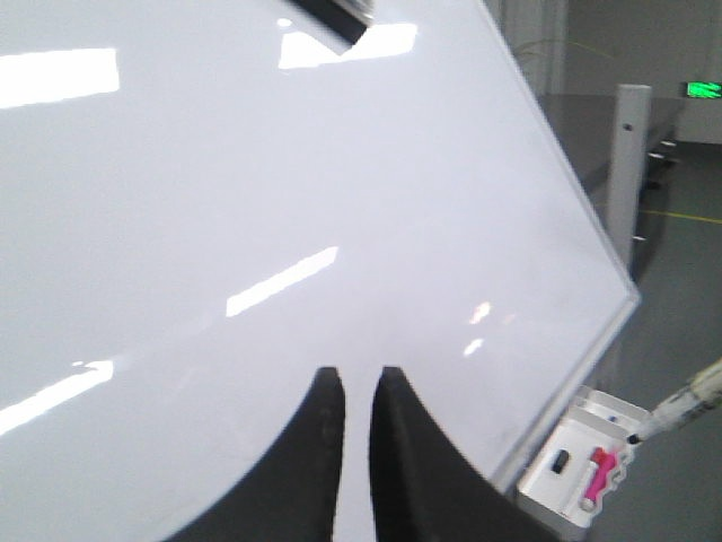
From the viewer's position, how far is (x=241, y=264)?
40.6 cm

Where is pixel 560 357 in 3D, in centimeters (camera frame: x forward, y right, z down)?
(66.1, 23.4, 12.9)

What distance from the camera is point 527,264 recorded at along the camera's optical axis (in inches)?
26.45

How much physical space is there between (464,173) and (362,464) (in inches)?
13.57

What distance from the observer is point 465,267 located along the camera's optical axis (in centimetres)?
58.8

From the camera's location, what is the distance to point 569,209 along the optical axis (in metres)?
0.791

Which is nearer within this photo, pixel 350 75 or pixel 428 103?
pixel 350 75

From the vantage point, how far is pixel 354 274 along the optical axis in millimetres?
479

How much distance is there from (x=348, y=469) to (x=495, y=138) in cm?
45.3

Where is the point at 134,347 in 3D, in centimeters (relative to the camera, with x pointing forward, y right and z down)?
(33.9, -13.8, 6.0)

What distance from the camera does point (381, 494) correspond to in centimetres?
9.3

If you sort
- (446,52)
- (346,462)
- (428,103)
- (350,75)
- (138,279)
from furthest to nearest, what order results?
1. (446,52)
2. (428,103)
3. (350,75)
4. (346,462)
5. (138,279)

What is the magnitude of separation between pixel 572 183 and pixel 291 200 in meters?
0.526

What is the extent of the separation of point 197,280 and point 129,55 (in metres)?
0.161

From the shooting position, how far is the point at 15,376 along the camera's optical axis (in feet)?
0.964

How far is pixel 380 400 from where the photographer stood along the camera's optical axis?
98 millimetres

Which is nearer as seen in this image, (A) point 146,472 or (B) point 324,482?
(B) point 324,482

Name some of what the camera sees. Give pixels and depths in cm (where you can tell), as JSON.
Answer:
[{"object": "small white tray", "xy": [581, 457], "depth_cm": 74.5}, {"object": "whiteboard", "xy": [283, 203], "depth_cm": 44.5}, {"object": "marker-like stick", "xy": [683, 408]}]
